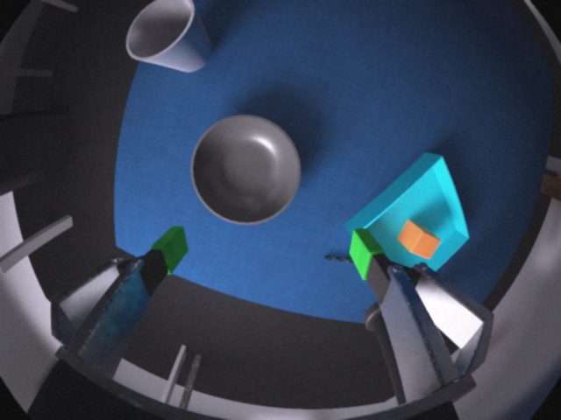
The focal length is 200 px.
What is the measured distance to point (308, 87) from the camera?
0.212 meters

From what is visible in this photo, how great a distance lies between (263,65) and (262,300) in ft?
1.163

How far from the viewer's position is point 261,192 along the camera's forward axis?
0.254 m

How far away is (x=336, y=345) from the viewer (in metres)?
1.780

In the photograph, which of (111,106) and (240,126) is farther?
(111,106)

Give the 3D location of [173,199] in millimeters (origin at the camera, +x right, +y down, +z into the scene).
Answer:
(-155, -15, 264)

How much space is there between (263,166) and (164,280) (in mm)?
1738

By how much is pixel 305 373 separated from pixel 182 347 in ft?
5.208

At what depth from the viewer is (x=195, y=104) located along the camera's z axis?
8.62 inches

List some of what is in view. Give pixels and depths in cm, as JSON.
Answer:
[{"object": "block", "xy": [418, 240], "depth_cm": 23.0}, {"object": "tray", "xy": [419, 208], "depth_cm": 25.9}, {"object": "bowl", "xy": [245, 170], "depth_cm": 24.5}, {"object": "cup", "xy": [166, 31], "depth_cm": 14.5}]

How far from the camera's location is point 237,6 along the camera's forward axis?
16.8cm

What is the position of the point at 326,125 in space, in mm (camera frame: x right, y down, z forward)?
(56, -103, 228)

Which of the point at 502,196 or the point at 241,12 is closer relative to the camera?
the point at 241,12

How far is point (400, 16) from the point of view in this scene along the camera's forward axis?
0.160m

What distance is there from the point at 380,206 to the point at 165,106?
1.030 feet

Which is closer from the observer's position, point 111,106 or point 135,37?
point 135,37

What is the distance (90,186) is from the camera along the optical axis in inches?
47.61

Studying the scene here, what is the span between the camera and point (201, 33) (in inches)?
5.47
